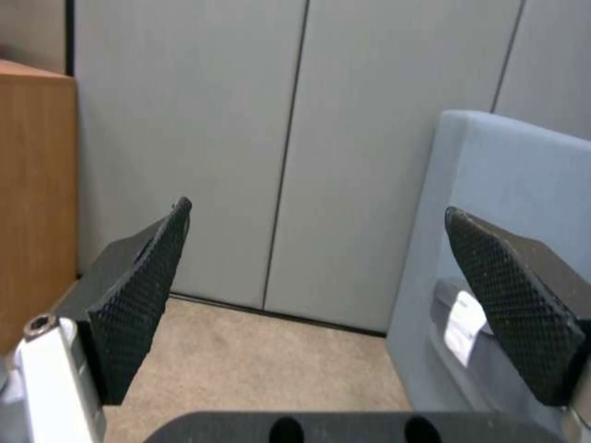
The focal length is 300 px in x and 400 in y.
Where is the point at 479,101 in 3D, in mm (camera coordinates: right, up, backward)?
(515, 252, -835)

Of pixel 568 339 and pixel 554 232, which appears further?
pixel 554 232

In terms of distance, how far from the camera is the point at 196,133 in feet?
2.641

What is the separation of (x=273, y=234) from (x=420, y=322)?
43.2 centimetres

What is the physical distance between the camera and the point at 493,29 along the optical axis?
2.614ft

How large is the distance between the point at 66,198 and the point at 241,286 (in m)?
0.488

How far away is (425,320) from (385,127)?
39.7cm

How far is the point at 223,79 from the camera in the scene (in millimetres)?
782

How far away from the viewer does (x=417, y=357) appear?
0.745 meters

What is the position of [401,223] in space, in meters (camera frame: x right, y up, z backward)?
(0.314, -0.005, -0.893)

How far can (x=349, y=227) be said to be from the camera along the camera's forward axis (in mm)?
888

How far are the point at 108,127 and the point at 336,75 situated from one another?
2.005 feet

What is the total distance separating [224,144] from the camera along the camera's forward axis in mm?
816

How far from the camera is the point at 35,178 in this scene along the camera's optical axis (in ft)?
2.129

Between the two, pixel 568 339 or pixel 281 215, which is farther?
pixel 281 215

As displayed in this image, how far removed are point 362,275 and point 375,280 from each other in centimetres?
4.3

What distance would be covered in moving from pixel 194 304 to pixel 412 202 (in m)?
0.685

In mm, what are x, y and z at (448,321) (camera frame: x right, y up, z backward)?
(299, -149, -585)

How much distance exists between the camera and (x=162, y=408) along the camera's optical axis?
592 mm

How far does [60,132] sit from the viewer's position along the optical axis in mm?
709

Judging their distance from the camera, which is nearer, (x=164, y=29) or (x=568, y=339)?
(x=568, y=339)
